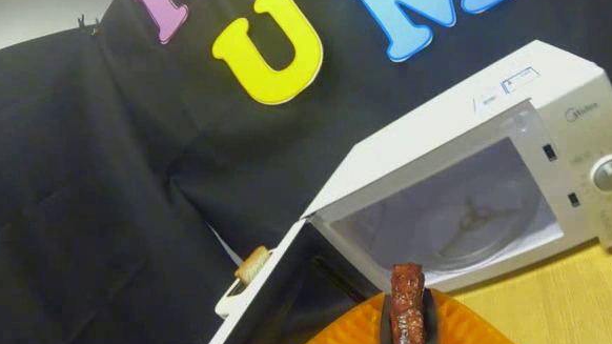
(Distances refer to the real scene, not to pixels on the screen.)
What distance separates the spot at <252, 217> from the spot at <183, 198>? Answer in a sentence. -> My estimate is 26.3 centimeters.
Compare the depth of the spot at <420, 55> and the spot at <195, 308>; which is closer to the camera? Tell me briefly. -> Should be the spot at <420, 55>.
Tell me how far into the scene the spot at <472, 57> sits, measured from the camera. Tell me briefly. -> About 61.8 centimeters from the camera.
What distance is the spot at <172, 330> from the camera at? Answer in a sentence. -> The camera is 85.7 centimeters from the spot at <172, 330>.
